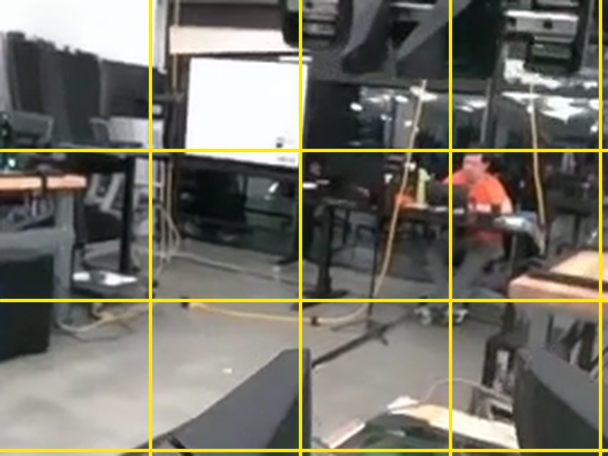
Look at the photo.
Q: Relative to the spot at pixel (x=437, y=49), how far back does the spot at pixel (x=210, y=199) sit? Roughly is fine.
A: 5.5 m
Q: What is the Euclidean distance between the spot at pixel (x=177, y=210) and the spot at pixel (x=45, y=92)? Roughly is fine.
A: 2.0 m
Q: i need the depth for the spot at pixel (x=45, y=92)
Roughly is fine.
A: 3.9 m
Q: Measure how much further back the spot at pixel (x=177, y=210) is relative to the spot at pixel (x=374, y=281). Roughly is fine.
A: 1.0 m
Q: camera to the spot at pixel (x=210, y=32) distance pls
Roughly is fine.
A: 5.4 m
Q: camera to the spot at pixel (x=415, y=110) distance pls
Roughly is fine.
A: 4.8 m
